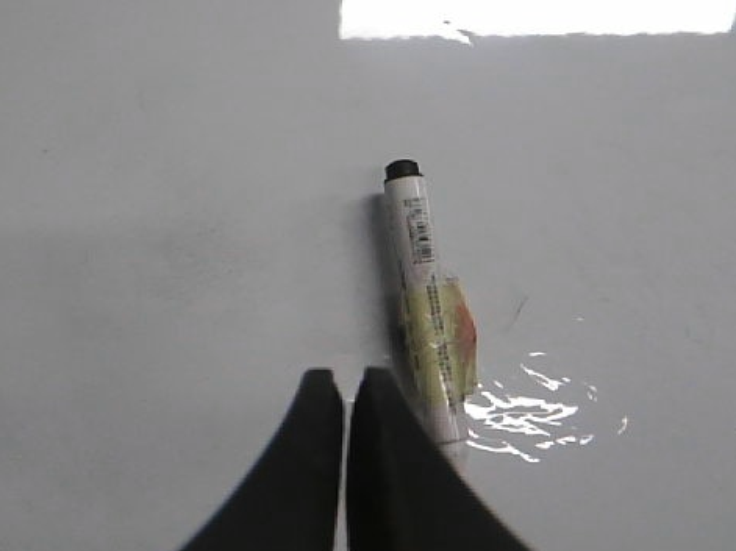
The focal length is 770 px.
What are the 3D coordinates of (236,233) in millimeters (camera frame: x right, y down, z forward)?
(-53, -17, 306)

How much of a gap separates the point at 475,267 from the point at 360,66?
0.317ft

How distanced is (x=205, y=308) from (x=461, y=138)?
0.413ft

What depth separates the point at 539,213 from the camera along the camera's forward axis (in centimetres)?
32.2

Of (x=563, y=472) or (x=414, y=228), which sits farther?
(x=563, y=472)

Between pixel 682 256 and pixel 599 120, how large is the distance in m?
0.07

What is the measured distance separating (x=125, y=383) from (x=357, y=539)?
21.5 cm

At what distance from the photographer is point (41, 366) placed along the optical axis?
0.29 metres

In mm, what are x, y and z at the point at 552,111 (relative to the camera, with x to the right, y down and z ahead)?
(78, -70, 325)

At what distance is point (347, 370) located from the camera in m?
0.31

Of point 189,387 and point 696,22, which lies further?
point 696,22

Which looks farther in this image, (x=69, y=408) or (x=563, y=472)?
(x=563, y=472)

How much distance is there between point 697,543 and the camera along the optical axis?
320mm

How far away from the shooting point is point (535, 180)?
1.057 ft

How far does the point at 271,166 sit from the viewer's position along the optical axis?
31.0cm

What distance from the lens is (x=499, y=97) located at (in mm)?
323

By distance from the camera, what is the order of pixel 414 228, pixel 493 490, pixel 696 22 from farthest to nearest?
pixel 696 22 > pixel 493 490 > pixel 414 228

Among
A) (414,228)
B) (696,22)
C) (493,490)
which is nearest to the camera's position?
(414,228)

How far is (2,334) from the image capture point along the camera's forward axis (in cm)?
29.3

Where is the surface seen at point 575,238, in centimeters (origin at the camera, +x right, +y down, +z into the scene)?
(8.6, -1.6, 32.3)

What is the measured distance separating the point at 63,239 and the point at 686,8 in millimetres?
281

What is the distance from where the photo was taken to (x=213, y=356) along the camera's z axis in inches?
11.89

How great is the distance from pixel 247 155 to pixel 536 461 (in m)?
0.17
